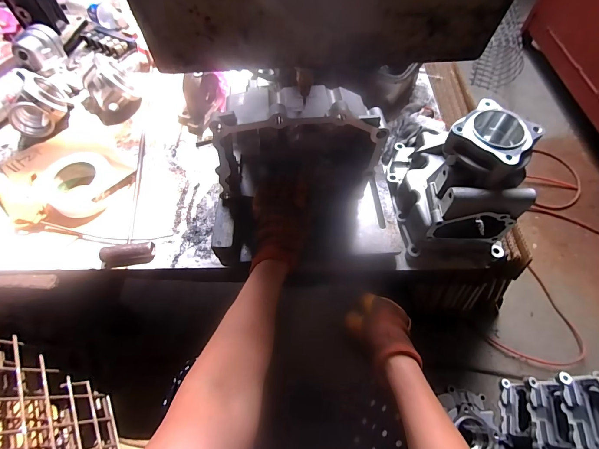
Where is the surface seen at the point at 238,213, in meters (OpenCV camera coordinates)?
(-0.097, -0.018, 0.509)

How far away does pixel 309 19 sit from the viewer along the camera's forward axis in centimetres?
23.9

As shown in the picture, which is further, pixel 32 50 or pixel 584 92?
pixel 584 92

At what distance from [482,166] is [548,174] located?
119.6 cm

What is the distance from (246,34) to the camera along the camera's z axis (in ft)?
0.80

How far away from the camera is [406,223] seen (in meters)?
0.54

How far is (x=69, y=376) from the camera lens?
2.151ft

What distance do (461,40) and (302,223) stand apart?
11.49 inches

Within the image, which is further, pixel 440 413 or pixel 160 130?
pixel 160 130

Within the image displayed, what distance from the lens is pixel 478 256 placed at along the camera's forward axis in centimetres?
53.9

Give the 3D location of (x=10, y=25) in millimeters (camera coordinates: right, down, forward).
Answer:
(-817, -562, 898)

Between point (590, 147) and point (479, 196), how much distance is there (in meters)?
1.38

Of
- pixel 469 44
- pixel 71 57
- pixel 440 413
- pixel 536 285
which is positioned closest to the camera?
pixel 469 44

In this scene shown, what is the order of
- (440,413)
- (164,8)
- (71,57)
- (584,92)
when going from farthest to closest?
(584,92)
(71,57)
(440,413)
(164,8)

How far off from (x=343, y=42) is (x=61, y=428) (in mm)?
907

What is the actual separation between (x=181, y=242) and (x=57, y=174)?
275 millimetres

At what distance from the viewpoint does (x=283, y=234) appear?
1.538 ft

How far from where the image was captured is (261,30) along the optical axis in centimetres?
24.3

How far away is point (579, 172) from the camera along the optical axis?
1.31 meters

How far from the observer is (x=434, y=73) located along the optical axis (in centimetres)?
86.9

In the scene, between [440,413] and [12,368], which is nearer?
[440,413]

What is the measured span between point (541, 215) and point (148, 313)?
56.75 inches

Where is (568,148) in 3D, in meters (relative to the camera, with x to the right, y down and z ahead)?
(1.173, -0.334, 1.388)
